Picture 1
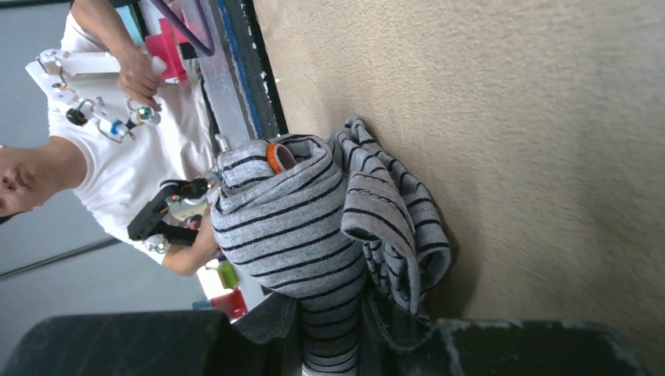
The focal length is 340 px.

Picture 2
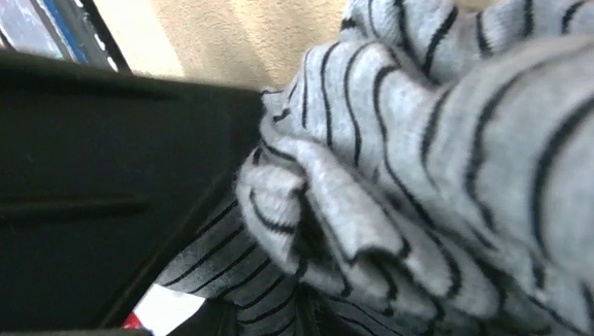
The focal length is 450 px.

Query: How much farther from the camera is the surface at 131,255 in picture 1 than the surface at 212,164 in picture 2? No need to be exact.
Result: 2315 millimetres.
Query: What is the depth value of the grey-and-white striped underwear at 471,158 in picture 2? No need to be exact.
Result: 58 millimetres.
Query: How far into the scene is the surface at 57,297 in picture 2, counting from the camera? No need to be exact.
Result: 71 millimetres.
